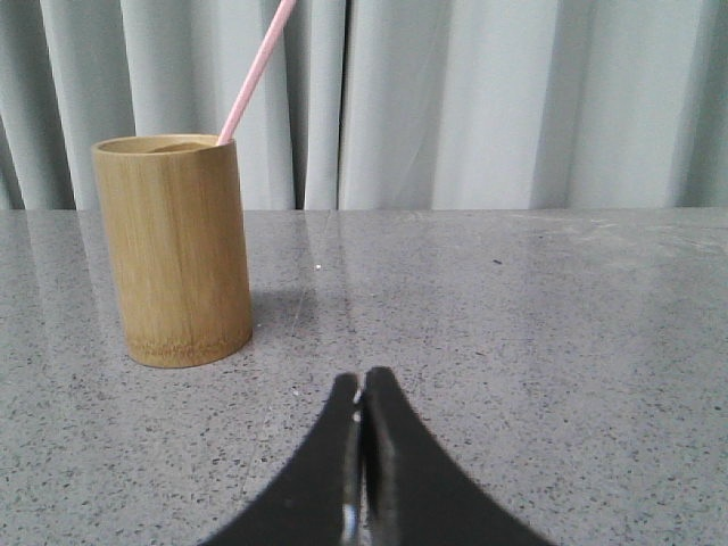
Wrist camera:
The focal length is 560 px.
Which way should the bamboo cup be pushed to move it toward the middle of the photo, right or left?
Right.

If the bamboo cup gets towed away from the middle of the image, which side goes last, right or left?
Right.

